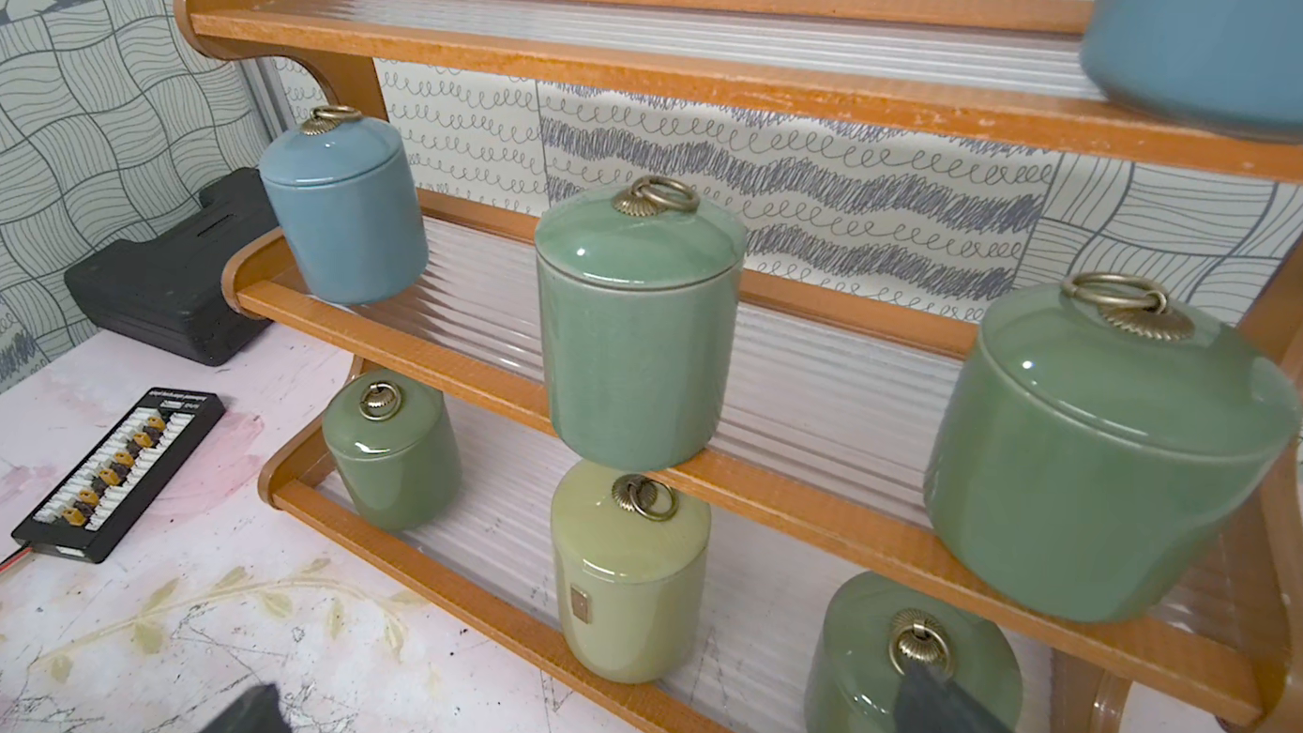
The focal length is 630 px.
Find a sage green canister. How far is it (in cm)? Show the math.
Position in the image: (386, 430)
Opposite edges: (337, 471), (450, 425)
Size in pixels = sqrt((450 - 337)**2 + (471 - 425)**2) = 122 px
Actual size ~ 7.1 cm
Distance = focal length * actual size / size in pixels = 630 * 7.1 / 122 = 36.7 cm
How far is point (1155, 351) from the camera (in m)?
0.169
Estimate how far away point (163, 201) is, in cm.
71.2
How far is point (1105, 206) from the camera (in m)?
0.417
